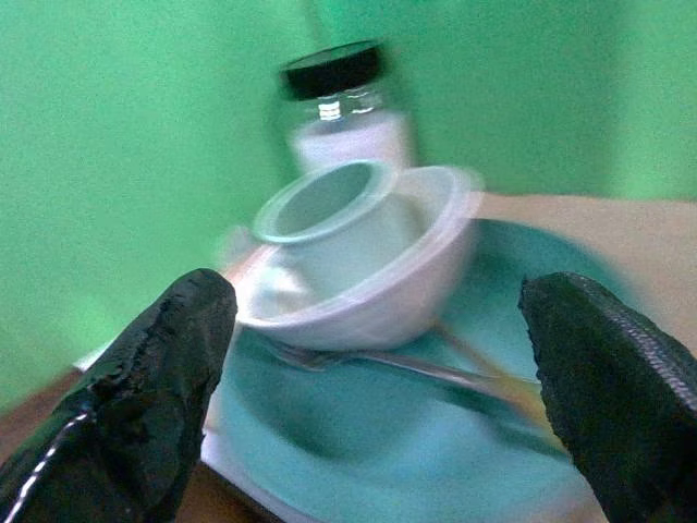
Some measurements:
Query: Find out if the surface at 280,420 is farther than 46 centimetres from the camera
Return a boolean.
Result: False
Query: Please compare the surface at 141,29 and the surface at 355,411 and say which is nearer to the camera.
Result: The surface at 355,411
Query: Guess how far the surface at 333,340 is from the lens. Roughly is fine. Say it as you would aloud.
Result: Twenty-one centimetres
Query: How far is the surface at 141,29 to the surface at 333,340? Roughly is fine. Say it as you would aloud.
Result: Thirty centimetres
